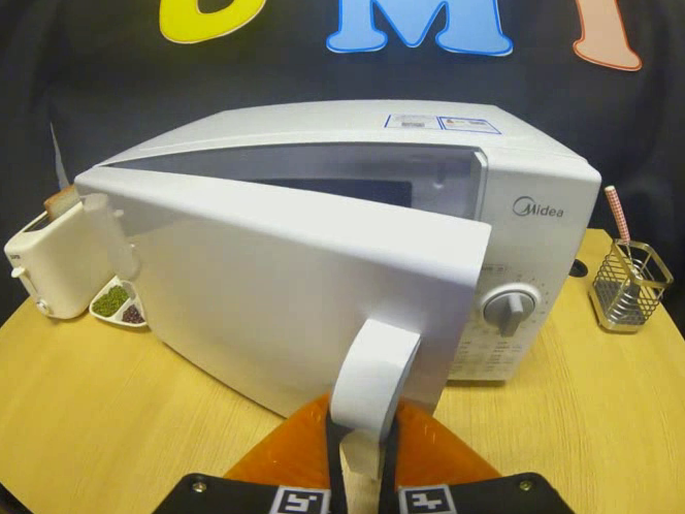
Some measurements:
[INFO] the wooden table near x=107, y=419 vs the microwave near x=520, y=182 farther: the wooden table
